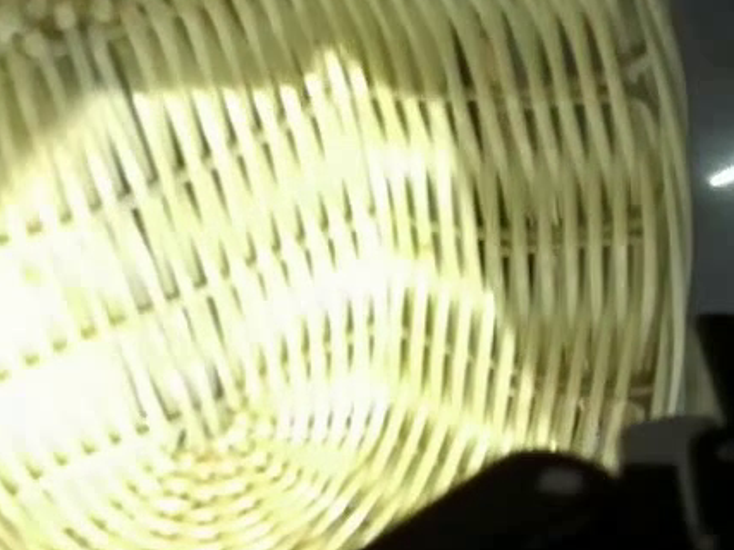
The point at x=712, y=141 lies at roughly 0.350 metres from the camera.
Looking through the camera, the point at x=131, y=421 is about 0.273 metres away.
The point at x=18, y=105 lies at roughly 0.250 metres from the camera.
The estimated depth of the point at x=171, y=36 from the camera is 0.254 metres.
